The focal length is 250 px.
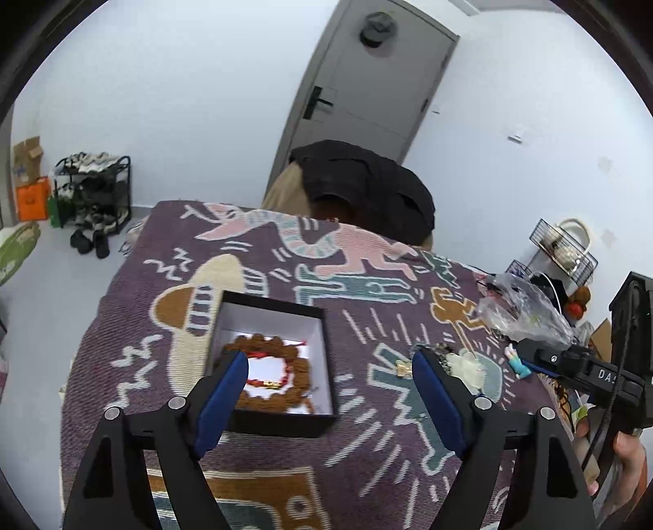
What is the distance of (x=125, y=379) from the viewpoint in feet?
0.531

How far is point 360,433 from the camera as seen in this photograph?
21.6 cm

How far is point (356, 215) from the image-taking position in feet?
2.266

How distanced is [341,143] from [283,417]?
735 millimetres

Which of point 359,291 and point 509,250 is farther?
point 509,250

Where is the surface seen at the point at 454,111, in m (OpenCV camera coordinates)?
(0.789, -1.075, 1.153)

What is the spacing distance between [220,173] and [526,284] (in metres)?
1.694

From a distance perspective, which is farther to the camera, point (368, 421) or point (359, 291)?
point (359, 291)

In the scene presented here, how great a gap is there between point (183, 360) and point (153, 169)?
1.678 meters

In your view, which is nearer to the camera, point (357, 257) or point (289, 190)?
point (357, 257)

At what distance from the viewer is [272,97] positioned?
118.0cm

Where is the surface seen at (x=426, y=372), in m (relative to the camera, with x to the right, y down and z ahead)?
(0.042, 0.038, 0.098)

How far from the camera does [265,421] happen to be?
6.30 inches

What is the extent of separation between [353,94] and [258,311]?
5.289 ft

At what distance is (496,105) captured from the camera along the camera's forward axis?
86.2cm

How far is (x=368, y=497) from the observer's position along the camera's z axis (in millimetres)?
162

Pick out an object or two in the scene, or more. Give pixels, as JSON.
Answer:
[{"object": "brown bead bracelet", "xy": [300, 377]}]

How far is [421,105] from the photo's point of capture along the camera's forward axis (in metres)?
1.371
